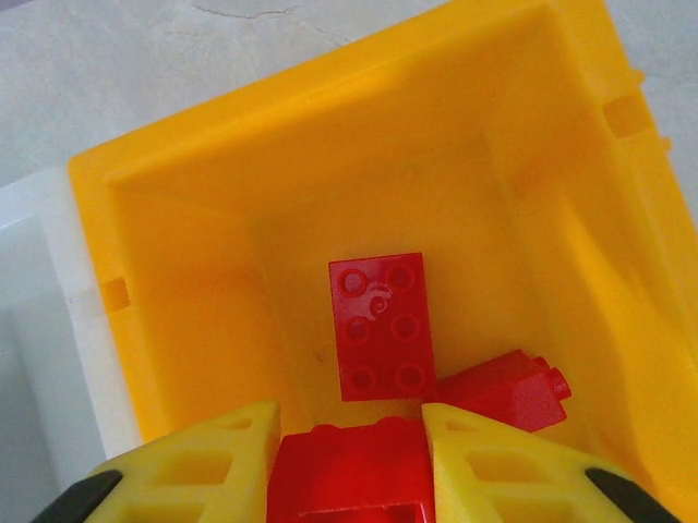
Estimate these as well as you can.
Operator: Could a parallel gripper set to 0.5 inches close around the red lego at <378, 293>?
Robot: Nope.
